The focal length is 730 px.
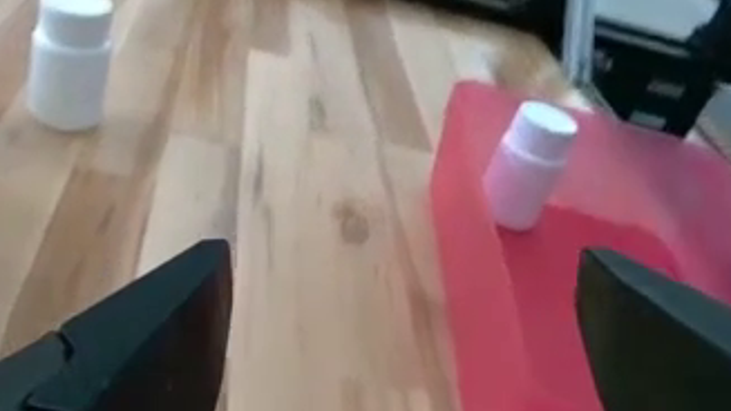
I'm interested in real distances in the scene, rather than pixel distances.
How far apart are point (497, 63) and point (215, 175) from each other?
36.9 centimetres

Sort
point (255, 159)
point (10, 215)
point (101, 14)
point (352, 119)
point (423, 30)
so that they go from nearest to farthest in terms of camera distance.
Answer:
1. point (10, 215)
2. point (101, 14)
3. point (255, 159)
4. point (352, 119)
5. point (423, 30)

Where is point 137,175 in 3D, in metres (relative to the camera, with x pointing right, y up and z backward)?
(-0.122, 0.016, -0.385)

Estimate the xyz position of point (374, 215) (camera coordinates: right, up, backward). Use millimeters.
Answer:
(5, -5, -421)

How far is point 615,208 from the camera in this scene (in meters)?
0.493

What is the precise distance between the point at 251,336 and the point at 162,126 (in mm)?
168

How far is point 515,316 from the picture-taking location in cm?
27.3

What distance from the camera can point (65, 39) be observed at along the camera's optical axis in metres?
0.367

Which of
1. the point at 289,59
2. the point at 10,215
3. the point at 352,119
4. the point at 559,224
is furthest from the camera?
the point at 289,59

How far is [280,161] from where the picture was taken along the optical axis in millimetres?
437

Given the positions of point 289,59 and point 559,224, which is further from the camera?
point 289,59

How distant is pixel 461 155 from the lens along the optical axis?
384mm

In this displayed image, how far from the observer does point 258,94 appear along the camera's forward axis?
49.7cm

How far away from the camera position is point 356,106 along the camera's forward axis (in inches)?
20.65

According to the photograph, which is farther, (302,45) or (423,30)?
(423,30)

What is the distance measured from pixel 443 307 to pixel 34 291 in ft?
0.633

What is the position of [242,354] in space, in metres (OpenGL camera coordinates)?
(-0.052, -0.062, -0.310)

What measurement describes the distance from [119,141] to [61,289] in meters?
0.121

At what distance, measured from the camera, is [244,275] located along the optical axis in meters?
0.348

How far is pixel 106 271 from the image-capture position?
0.324 m

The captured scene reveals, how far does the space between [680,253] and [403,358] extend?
9.42 inches

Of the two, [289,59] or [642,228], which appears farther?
[289,59]

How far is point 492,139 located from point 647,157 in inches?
4.08
